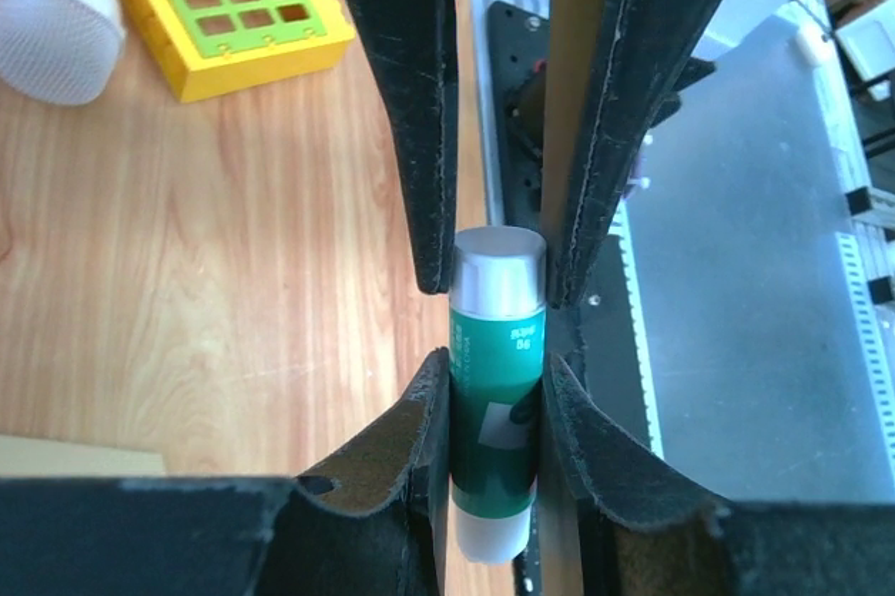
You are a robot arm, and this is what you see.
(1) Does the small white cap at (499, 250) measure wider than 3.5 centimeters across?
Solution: No.
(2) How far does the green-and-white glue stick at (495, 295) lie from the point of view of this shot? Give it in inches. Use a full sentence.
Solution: The camera sees the green-and-white glue stick at (495, 295) at a depth of 4.4 inches.
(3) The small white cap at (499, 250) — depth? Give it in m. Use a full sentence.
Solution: The camera is separated from the small white cap at (499, 250) by 0.113 meters.
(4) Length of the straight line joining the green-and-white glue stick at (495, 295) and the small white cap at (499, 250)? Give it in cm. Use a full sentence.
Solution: The 3D distance between the green-and-white glue stick at (495, 295) and the small white cap at (499, 250) comes to 0.8 centimeters.
